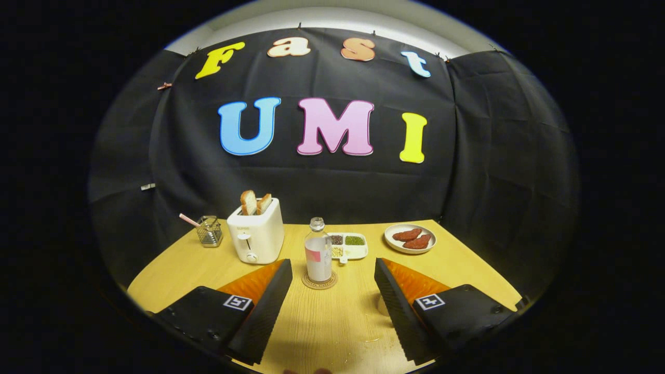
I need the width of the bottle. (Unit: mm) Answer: 54 millimetres
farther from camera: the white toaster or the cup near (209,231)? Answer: the cup
